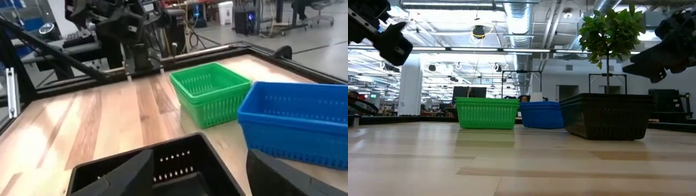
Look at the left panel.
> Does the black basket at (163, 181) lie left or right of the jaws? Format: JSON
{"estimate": "left"}
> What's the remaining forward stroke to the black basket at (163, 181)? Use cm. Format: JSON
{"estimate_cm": 15.1}
